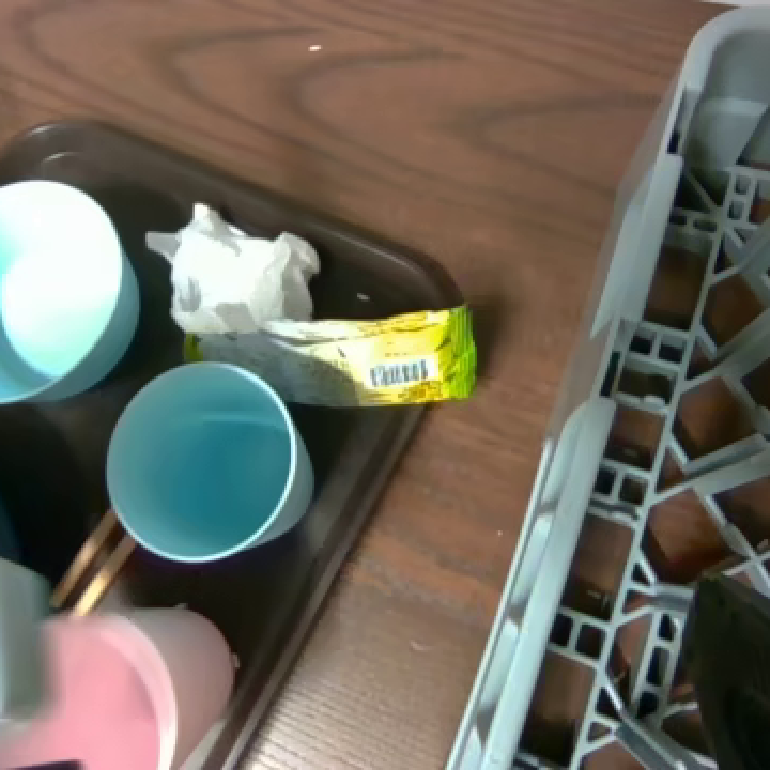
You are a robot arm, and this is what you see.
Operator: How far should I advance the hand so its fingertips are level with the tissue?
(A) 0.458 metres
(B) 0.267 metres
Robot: (B) 0.267 metres
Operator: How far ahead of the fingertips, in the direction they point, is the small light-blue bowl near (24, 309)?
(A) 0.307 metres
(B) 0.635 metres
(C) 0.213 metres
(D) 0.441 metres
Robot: (A) 0.307 metres
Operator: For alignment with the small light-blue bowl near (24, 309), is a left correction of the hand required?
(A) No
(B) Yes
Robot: (B) Yes
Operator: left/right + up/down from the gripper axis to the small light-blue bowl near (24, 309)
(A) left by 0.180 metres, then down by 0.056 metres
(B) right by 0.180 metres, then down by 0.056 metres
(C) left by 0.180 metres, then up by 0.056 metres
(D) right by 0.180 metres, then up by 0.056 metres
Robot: (A) left by 0.180 metres, then down by 0.056 metres
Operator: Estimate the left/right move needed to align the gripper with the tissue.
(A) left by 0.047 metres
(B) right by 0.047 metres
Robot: (A) left by 0.047 metres
